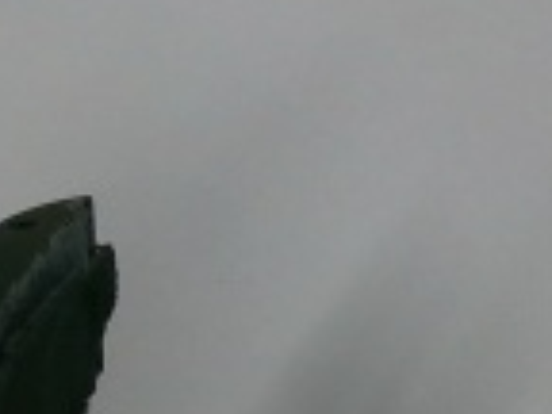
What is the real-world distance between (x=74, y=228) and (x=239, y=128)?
123 mm

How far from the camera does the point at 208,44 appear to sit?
230 millimetres

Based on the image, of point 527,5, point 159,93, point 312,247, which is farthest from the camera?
point 527,5

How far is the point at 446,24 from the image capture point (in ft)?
0.788

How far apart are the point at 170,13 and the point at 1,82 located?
0.050 meters

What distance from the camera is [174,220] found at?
0.201 metres

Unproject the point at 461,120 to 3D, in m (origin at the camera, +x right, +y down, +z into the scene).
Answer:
(0.050, -0.023, 0.222)

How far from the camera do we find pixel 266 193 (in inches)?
8.12

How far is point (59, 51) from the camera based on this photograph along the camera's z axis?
8.85 inches

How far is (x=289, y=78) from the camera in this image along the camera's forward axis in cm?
22.5

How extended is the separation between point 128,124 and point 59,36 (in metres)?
0.036

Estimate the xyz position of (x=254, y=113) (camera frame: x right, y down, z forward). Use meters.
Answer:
(-0.006, -0.025, 0.219)

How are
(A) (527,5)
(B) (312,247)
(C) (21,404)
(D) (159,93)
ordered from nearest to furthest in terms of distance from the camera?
1. (C) (21,404)
2. (B) (312,247)
3. (D) (159,93)
4. (A) (527,5)

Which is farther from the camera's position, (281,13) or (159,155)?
(281,13)

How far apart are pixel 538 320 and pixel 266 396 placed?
0.067m

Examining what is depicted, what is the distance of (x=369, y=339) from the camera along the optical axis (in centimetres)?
18.8

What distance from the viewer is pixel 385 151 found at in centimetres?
21.5

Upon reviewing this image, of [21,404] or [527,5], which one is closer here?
[21,404]

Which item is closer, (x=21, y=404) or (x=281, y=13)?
(x=21, y=404)

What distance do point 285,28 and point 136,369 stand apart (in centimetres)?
10.6

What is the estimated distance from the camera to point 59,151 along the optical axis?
208 mm

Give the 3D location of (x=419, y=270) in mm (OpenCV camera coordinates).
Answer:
(34, 15, 198)

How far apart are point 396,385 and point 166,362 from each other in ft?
0.166
